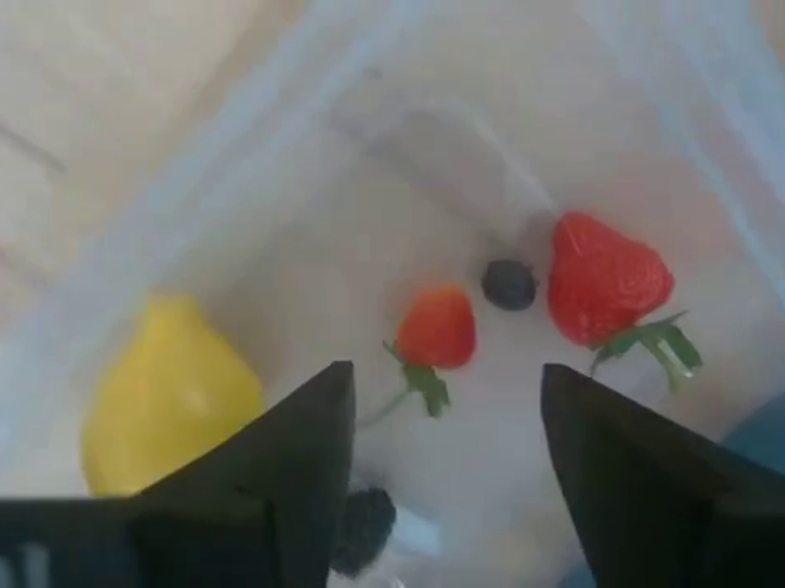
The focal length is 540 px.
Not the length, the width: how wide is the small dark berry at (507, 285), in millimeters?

about 16 millimeters

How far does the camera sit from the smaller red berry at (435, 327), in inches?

about 6.0 inches

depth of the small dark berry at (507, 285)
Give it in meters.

about 0.152 meters

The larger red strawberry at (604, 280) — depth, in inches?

about 5.2 inches

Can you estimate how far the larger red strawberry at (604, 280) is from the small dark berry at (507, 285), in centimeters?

about 2.9 centimeters

